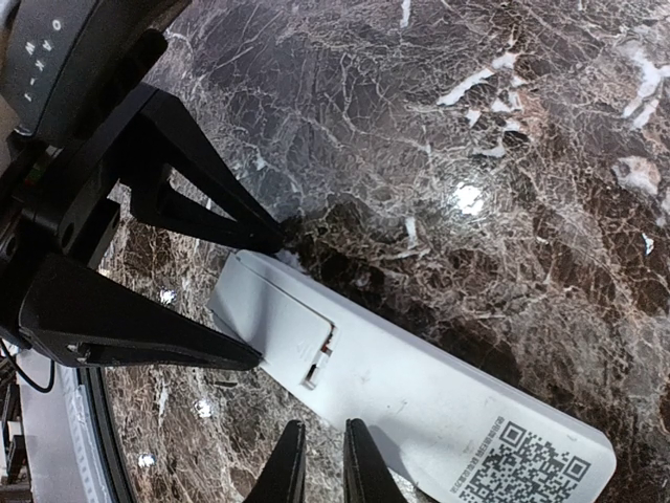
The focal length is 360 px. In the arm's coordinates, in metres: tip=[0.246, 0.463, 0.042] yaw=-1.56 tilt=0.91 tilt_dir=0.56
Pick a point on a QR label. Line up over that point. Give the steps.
QR label: pixel (521, 471)
Spot straight below the gripper: (326, 434)
Gap right in the image ~ 0.053 m
Gap up in the image ~ -0.010 m
Image right, in the arm's axes = (cos(yaw), sin(yaw)) = (cos(-1.56), sin(-1.56)) = (0.011, -1.000)
Image up, in the arm's axes = (-sin(yaw), cos(yaw)) = (1.000, 0.011)
Move = gap right * image right + gap up * image up = 0.053 * (0.011, -1.000) + (-0.010) * (1.000, 0.011) = (-0.009, -0.053) m
Target = tip + move = (0.246, 0.463) + (-0.009, -0.053) = (0.237, 0.410) m
Distance to move = sqrt((-0.009)**2 + (-0.053)**2) = 0.054 m
Lined up before moving (within 0.02 m)? 0.054 >= 0.02, so no
